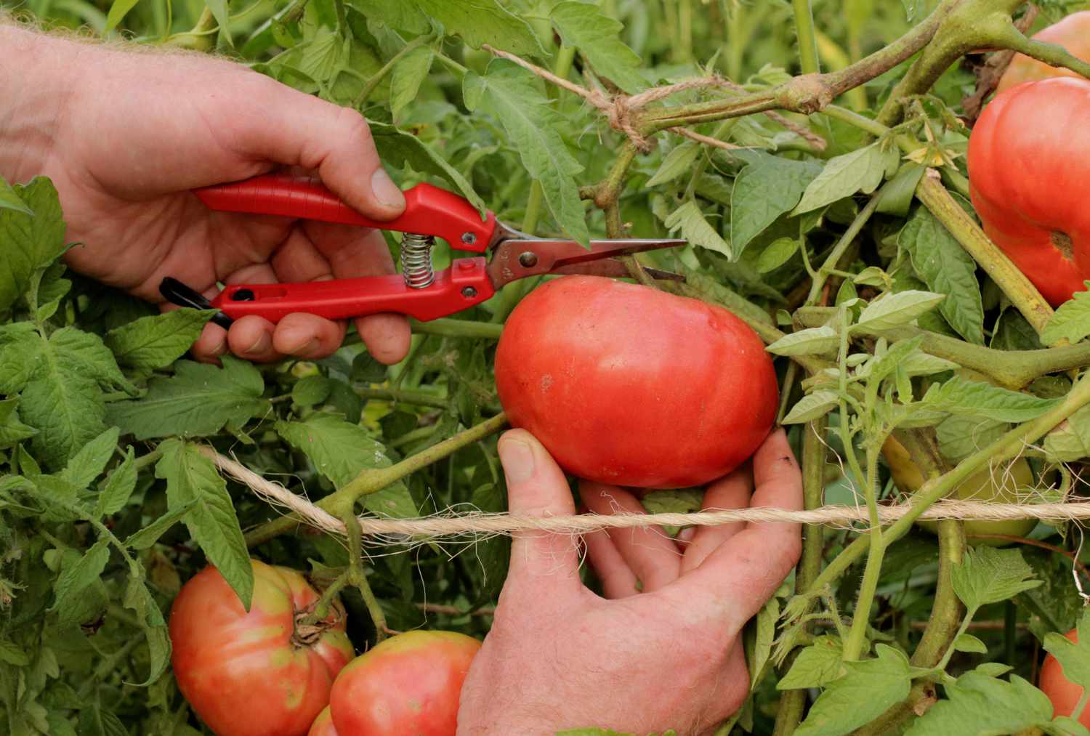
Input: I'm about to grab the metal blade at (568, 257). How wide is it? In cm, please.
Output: 1.2cm.
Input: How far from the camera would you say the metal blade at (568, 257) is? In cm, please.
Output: 58.5cm.
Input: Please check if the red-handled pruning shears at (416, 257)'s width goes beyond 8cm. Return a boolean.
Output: False
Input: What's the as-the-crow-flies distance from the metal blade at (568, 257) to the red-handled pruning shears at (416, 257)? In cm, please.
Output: 5.5cm.
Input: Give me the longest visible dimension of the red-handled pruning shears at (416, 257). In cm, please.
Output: 18.9cm.
